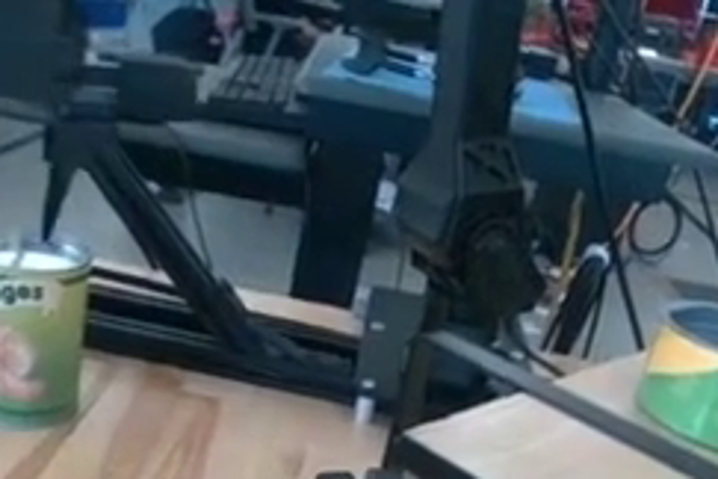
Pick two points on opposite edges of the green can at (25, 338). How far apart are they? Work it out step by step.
Physical size ~ 10.9 cm
Opposite edges: (19, 428), (33, 239)
Size in pixels = sqrt((33 - 19)**2 + (428 - 239)**2) = 190 px
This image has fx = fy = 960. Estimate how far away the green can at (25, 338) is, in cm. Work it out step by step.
Distance = focal length * physical size / size in pixels = 960 * 10.9 / 190 = 55.1 cm
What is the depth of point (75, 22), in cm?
44.5
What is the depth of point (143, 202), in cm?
65.2
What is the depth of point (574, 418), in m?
0.327
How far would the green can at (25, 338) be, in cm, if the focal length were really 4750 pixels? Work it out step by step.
Distance = focal length * physical size / size in pixels = 4750 * 10.9 / 190 = 272.5 cm
